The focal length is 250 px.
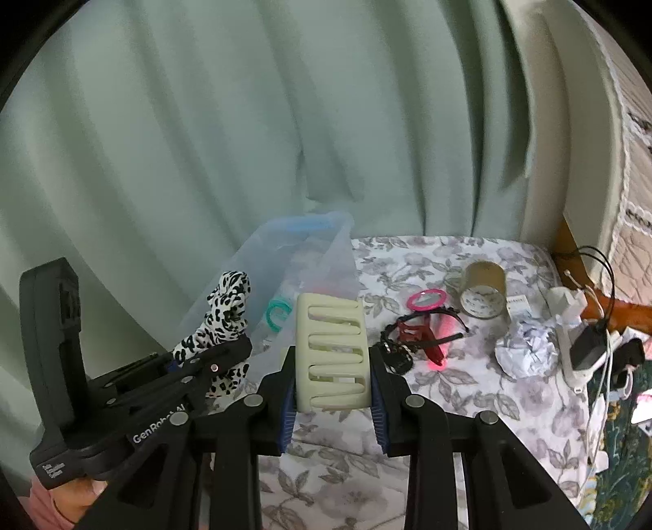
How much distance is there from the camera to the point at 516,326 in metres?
0.28

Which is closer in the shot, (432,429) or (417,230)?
(432,429)

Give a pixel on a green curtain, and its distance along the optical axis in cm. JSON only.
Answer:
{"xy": [285, 122], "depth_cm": 42.6}

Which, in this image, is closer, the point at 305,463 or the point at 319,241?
the point at 305,463

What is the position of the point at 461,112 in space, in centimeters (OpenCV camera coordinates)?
(22.5, -29.5, 31.6)

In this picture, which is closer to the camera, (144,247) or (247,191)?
(144,247)

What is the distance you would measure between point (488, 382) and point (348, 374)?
292mm

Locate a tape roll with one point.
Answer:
[483, 287]

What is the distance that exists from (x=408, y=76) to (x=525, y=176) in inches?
10.28

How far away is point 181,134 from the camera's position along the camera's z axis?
0.39 m

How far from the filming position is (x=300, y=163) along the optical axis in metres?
0.52

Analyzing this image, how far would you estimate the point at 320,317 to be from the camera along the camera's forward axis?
12.1 centimetres

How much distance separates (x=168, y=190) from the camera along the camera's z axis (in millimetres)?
409

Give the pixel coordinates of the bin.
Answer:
(338, 240)

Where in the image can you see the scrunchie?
(228, 303)

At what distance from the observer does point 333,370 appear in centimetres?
10.2

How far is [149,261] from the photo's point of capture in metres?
0.42

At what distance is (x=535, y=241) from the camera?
1.325ft

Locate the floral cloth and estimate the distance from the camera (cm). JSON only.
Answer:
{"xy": [448, 387], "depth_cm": 29.8}

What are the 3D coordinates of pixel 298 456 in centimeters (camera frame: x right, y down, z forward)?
(-4.2, 22.7, 27.5)

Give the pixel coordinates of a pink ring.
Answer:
(427,301)

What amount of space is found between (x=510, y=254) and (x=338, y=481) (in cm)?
51.5

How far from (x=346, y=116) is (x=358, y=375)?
46.1cm
